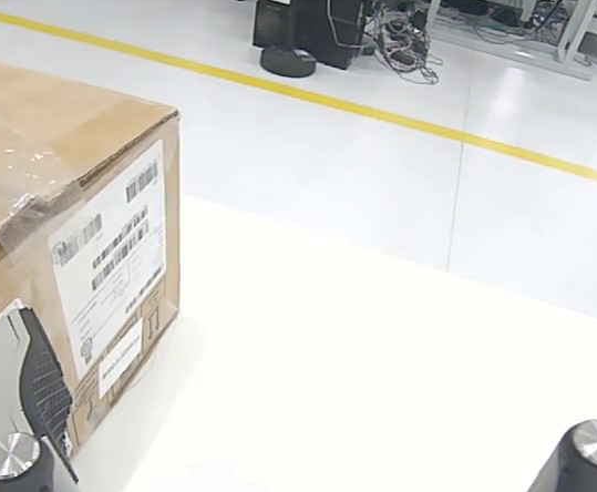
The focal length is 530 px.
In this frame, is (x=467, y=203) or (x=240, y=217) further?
(x=467, y=203)

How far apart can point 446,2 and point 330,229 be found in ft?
8.35

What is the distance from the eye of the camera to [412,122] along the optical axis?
212.1 centimetres

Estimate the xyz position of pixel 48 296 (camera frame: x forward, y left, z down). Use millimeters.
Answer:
(243, 114, 26)

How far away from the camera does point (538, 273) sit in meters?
1.51

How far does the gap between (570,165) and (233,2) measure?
6.464 ft

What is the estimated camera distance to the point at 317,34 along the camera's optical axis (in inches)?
96.83

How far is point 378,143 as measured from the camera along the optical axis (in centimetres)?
194.8

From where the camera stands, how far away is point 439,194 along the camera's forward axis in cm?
174.6

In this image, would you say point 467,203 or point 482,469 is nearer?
point 482,469

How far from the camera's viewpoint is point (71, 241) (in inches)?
9.76

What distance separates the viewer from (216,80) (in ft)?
7.12

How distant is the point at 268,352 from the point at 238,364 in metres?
0.03

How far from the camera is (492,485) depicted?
0.34 meters

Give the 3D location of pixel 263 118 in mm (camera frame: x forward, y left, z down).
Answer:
(1978, 136, -438)

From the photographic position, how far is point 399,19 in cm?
285.7

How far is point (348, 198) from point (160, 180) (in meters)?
1.37

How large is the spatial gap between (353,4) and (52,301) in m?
2.37

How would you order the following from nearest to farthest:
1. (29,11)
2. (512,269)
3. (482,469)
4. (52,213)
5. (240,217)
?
(52,213)
(482,469)
(240,217)
(512,269)
(29,11)

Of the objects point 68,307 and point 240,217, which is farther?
point 240,217

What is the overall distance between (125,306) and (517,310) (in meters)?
0.34

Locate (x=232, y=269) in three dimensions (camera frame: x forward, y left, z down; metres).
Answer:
(0.467, 0.059, 0.028)

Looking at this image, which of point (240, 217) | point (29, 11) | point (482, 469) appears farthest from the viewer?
point (29, 11)
